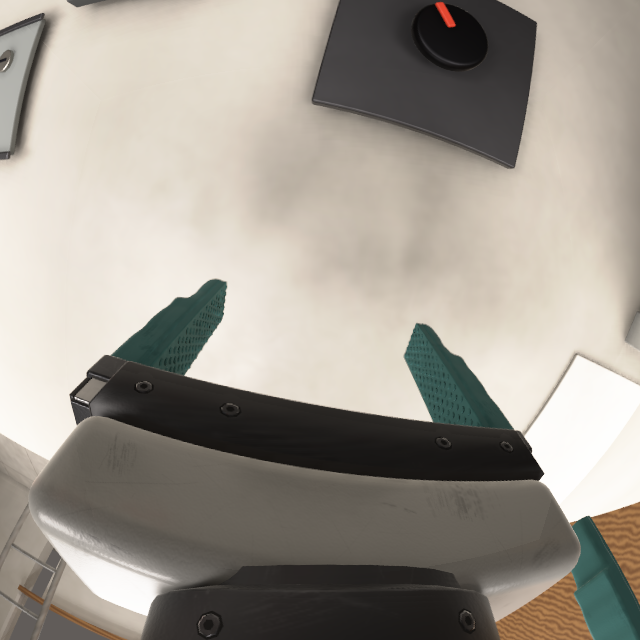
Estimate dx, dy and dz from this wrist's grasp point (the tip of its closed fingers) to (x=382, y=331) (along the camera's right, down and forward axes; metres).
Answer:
(0.050, 0.009, 0.070)

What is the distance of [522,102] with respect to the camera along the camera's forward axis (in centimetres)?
16.6

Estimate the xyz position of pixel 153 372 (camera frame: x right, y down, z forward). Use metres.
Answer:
(-0.040, 0.013, 0.070)

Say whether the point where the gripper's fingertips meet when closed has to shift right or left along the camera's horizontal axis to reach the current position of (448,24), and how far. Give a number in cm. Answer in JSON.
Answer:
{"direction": "right", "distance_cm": 7.9}

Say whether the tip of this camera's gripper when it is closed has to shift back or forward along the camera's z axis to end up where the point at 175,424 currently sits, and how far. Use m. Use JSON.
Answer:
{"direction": "back", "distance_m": 0.128}

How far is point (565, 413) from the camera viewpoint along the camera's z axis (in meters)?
0.292

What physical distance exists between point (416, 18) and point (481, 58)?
0.048 m

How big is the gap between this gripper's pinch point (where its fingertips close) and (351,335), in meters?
0.076

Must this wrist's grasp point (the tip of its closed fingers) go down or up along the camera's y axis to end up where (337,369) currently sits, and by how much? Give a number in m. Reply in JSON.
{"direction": "down", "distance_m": 0.041}

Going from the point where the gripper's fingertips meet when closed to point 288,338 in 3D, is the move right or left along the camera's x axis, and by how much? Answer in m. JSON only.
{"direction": "left", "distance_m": 0.025}

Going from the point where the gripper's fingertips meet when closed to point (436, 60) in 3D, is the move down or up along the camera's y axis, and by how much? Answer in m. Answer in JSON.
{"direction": "up", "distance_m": 0.158}

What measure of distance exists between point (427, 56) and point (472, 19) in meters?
0.047

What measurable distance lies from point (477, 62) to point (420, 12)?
48 millimetres

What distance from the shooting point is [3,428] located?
32.2 centimetres

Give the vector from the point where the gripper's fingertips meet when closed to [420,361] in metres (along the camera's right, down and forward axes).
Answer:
(0.054, 0.022, -0.018)

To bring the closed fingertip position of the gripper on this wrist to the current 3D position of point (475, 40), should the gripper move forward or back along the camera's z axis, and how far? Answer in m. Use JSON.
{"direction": "back", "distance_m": 0.052}

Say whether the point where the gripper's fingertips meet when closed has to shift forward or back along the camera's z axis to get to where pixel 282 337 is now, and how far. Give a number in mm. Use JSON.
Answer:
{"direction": "forward", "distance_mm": 72}

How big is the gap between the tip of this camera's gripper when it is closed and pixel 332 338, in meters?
0.074

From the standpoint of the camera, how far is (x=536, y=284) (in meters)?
0.239

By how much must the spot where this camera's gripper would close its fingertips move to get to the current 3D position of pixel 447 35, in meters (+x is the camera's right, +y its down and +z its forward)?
(0.078, -0.175, -0.052)
